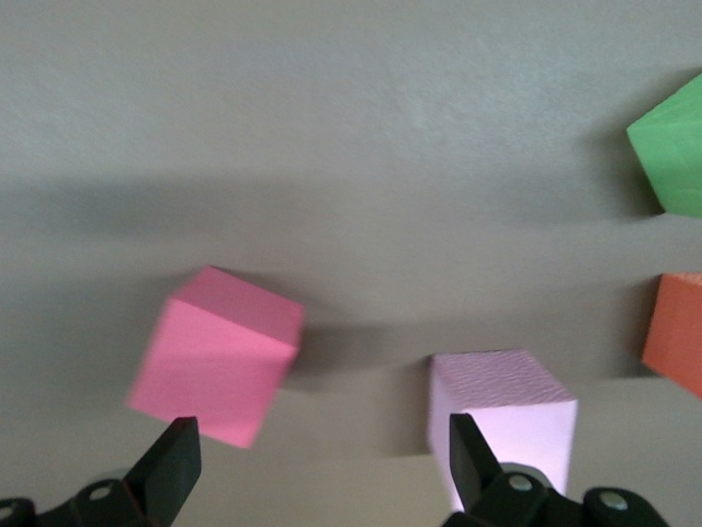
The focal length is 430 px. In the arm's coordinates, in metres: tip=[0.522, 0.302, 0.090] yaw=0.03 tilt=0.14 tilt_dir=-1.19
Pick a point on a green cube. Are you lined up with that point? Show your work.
Green cube: pixel (666, 136)
Going straight down, the gripper lands at: (326, 326)
Gap right in the picture ≈ 0.176 m
Gap up in the picture ≈ 0.107 m
Picture right, in the arm's axes = (cos(yaw), sin(yaw)) = (cos(0.03), sin(0.03)) = (1.000, 0.030)
Picture up, in the arm's axes = (-sin(yaw), cos(yaw)) = (-0.030, 1.000)
Move = gap right × picture right + gap up × picture up = 0.176 × (1.000, 0.030) + 0.107 × (-0.030, 1.000) = (0.173, 0.112) m
New position = tip + move = (0.522, 0.302) + (0.173, 0.112) = (0.695, 0.414) m
Length of the move = √(0.173² + 0.112²) = 0.206 m
Lined up (within 0.02 m)? 0.206 ≥ 0.02, so no
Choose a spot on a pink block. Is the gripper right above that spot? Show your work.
Pink block: pixel (225, 340)
Going straight down, the gripper lands at: (326, 326)
Gap right in the picture ≈ -0.044 m
Gap up in the picture ≈ 0.019 m, ignoring height (the point only appears below the landing spot because of the viewpoint)
Picture right, in the arm's axes = (cos(yaw), sin(yaw)) = (cos(0.03), sin(0.03)) = (1.000, 0.030)
Picture up, in the arm's axes = (-sin(yaw), cos(yaw)) = (-0.030, 1.000)
Move = gap right × picture right + gap up × picture up = -0.044 × (1.000, 0.030) + 0.019 × (-0.030, 1.000) = (-0.045, 0.018) m
New position = tip + move = (0.522, 0.302) + (-0.045, 0.018) = (0.477, 0.320) m
Length of the move = √((-0.045)² + 0.018²) = 0.048 m
Lined up (within 0.02 m)? 0.048 ≥ 0.02, so no
